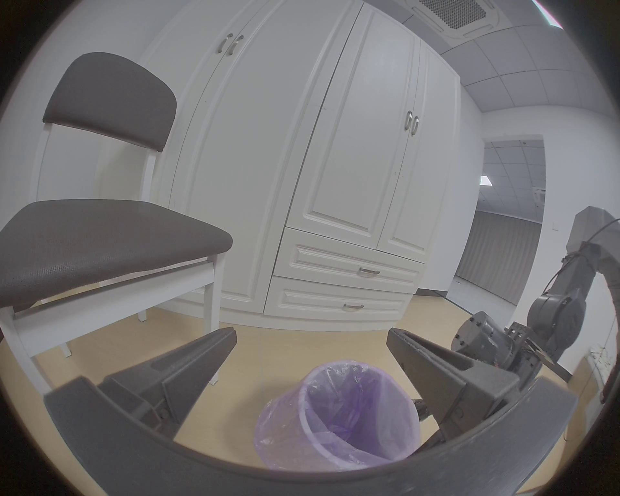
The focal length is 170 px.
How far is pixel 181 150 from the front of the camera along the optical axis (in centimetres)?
40.5

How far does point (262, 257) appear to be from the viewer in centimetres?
57.3

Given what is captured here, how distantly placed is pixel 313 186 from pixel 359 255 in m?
0.328

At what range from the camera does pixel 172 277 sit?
19.5 centimetres

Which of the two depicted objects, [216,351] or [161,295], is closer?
[216,351]

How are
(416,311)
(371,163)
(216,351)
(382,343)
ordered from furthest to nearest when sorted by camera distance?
(416,311) > (382,343) > (371,163) > (216,351)

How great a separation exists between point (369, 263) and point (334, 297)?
212 millimetres

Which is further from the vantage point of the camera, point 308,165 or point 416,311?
point 416,311

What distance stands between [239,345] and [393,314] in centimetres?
79.8

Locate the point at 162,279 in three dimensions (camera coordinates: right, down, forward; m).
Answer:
(-0.198, 0.042, 0.177)

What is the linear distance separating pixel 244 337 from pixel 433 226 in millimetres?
1033

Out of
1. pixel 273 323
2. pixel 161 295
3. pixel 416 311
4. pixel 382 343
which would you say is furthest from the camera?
pixel 416 311

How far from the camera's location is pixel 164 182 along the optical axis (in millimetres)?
417

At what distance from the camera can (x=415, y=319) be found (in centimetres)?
110.3

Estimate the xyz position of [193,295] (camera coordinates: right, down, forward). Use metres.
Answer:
(-0.439, 0.181, 0.542)

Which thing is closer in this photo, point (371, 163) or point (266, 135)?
point (266, 135)

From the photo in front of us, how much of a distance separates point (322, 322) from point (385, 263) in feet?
1.296

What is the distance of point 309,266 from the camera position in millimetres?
626

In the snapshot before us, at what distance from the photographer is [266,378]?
0.438m

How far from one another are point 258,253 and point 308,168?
1.104 feet

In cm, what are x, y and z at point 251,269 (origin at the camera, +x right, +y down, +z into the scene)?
(-21.0, 7.6, 57.5)

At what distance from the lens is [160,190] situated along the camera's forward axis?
419 millimetres

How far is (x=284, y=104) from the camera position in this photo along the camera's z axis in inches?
17.49
